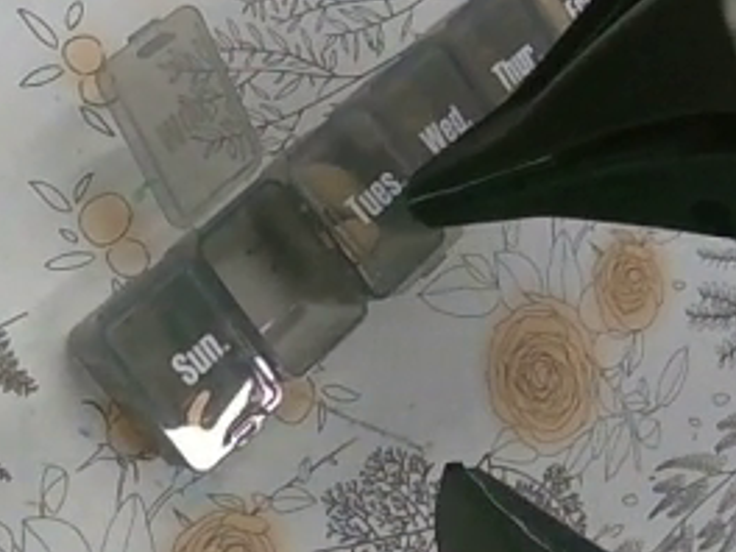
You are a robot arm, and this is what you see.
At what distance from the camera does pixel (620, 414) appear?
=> About 315 mm.
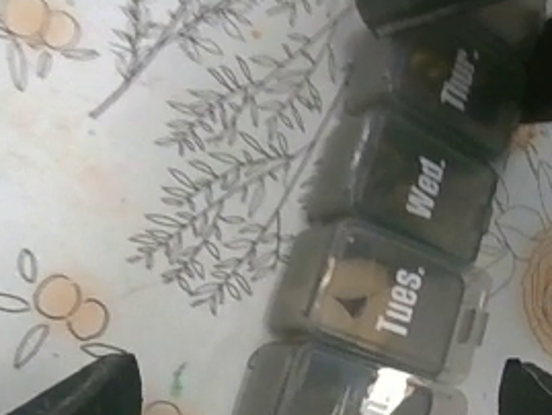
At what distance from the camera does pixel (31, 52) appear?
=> About 179 mm.
